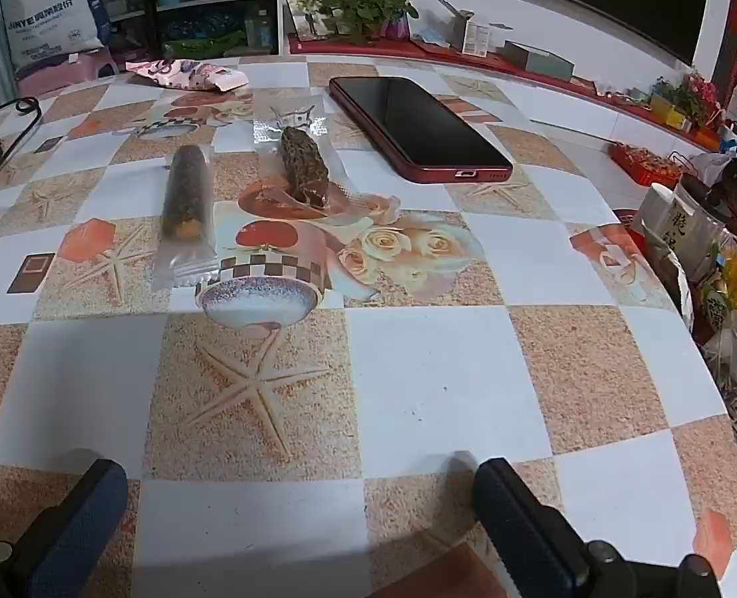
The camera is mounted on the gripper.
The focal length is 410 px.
The camera sees the spot at (483, 35) at a depth of 58.7 inches.
With the spot at (72, 445) set to zero depth, the spot at (27, 139) sits at 5.9 inches.
Depth-wise, of the spot at (141, 524) and the spot at (360, 127), the nearer is the spot at (141, 524).
The z-distance from the camera to the spot at (243, 539) is 3.7 inches.
The estimated depth of the spot at (76, 529) from the camera is 2.4 inches.
distance from the spot at (72, 445) to the spot at (27, 139) is roughly 12.6 inches
